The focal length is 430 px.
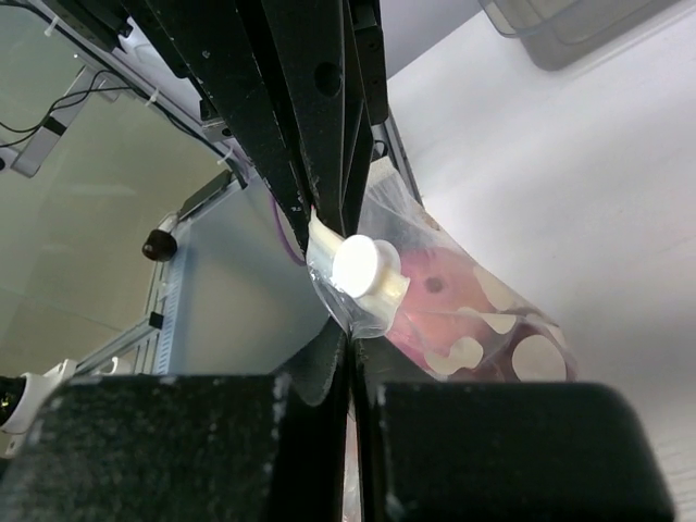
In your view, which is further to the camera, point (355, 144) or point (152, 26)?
point (355, 144)

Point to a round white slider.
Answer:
(364, 269)

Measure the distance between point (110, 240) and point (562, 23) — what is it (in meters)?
0.854

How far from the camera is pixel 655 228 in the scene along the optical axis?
334 millimetres

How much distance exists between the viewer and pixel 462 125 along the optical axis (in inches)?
20.17

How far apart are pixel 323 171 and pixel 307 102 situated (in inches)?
0.95

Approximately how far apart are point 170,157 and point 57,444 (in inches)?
34.75

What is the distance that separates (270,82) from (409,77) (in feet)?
1.750

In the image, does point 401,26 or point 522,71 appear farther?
point 401,26

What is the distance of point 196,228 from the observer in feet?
2.403

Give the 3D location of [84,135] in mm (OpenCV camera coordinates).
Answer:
(-479, -228, 750)

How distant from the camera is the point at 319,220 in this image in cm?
16.3

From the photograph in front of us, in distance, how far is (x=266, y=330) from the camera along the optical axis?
1.849 feet

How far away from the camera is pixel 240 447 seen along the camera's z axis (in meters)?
0.031

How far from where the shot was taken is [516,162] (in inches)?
17.42

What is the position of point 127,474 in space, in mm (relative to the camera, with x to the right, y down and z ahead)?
(-16, 15, 30)

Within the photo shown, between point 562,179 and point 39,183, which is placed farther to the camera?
point 39,183

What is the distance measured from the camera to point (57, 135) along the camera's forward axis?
560 millimetres
